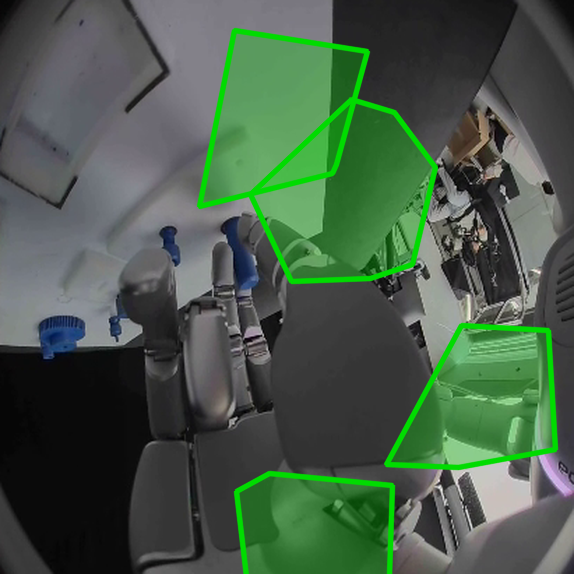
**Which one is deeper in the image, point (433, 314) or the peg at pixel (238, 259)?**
point (433, 314)

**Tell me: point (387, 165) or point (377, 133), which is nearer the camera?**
point (377, 133)

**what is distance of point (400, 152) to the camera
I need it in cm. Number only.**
15.2

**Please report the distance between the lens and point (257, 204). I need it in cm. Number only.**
13.8

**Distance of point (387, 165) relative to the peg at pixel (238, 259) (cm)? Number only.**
16.9

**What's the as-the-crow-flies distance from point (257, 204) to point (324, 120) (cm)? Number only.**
6.8

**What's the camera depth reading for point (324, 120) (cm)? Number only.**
9.8

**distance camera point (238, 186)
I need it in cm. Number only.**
11.2

